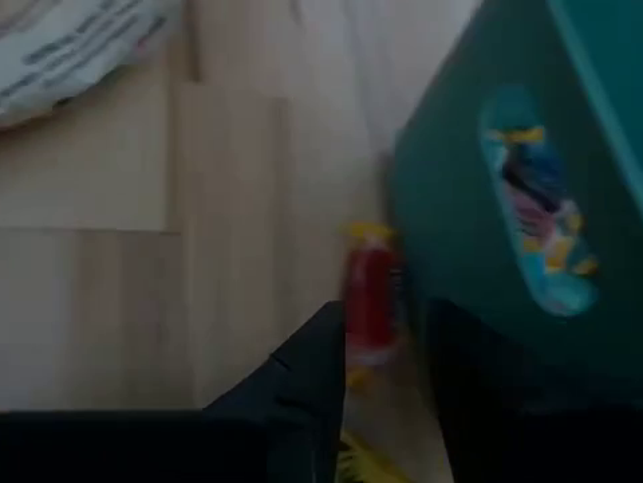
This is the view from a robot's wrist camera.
> How much is the distance from the red candy at x=370, y=301 to pixel x=3, y=401 (mm)? Reply in plain English.
Around 85 mm.
> Range to the red candy at x=370, y=301 (mm)? Reply in plain English.
It's roughly 122 mm from the lens.
> What's the z-distance of pixel x=141, y=239 from the camera (mm)? Reply in plain English.
111 mm from the camera.
> How far is pixel x=3, y=401 from where the picture was taken (mm)? Reply in plain English.
It's 88 mm away.
> Which object has the greater depth, pixel x=453, y=333 or pixel x=391, y=446? Reply in plain English.
It's pixel x=391, y=446.
> depth of pixel x=450, y=281
Measure in mm. Reply in plain English.
Somewhere near 109 mm.
